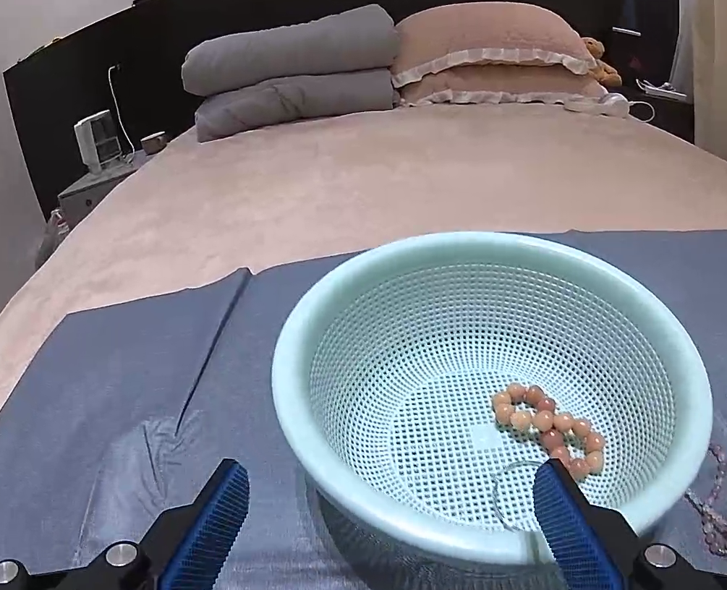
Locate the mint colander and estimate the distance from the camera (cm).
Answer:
[311,340], 21.7 cm

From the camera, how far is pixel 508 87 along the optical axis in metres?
1.221

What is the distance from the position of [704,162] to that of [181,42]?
1683 mm

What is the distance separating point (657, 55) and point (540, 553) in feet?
6.910

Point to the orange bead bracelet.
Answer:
(548, 426)

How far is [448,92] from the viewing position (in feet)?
4.038

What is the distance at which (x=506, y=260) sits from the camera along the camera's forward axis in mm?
269

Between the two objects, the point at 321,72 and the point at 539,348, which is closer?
the point at 539,348

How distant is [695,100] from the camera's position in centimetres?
121.5

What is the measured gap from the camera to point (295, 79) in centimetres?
115.9

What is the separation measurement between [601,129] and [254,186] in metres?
0.785

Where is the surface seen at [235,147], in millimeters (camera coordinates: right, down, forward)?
(-315, -369, 1029)

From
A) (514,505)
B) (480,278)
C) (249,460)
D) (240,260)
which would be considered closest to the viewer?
(514,505)

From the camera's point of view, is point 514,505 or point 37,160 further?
point 37,160

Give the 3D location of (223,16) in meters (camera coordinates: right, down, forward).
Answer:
(-0.519, -1.038, 1.350)

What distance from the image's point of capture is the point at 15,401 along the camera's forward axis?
323 millimetres

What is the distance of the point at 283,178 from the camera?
0.723m

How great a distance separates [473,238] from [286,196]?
0.419m

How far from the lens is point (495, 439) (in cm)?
23.4
